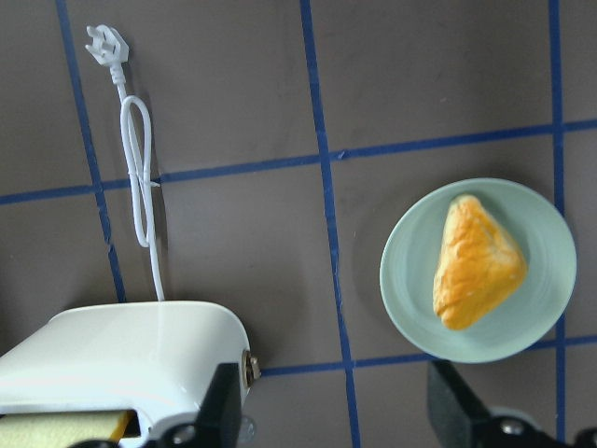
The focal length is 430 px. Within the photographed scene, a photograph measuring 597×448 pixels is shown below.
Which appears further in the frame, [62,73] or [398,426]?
[398,426]

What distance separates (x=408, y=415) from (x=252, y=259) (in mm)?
259

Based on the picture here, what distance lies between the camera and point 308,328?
1.597 feet

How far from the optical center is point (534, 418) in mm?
498

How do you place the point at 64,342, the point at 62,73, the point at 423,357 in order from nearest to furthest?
the point at 64,342 < the point at 62,73 < the point at 423,357

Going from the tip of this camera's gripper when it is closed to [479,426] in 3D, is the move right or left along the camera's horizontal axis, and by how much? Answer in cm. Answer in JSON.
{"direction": "right", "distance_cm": 3.5}

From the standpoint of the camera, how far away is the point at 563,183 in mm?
444

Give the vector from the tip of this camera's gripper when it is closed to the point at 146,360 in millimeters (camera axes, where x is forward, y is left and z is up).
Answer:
(210, 145, -60)

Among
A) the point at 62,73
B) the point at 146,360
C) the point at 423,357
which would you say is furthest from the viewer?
the point at 423,357

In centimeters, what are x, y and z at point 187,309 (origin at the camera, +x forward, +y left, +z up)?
(46.2, 12.4, -9.5)

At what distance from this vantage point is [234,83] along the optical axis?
1.432 ft

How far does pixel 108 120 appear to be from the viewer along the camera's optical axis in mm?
449

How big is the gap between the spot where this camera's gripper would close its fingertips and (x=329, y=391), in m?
0.37

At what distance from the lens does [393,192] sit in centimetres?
45.3

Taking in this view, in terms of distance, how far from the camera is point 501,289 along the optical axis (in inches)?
16.69

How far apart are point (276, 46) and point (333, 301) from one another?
0.902 ft

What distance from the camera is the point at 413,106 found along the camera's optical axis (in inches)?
17.11

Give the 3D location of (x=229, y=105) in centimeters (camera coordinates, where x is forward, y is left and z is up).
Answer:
(44.1, 7.7, 11.9)

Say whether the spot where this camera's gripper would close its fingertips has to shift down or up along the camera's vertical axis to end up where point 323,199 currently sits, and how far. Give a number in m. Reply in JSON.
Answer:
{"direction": "up", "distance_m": 0.083}

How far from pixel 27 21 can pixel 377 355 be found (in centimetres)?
50.9

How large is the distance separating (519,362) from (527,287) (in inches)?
3.69

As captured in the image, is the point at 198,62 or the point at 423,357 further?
the point at 423,357

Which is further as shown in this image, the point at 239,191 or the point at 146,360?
the point at 239,191

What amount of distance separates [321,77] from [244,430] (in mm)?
333

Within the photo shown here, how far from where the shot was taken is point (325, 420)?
1.665 feet

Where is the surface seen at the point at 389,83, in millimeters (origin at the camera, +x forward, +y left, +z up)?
(431, -85, 137)

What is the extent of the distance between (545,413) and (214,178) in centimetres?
46.1
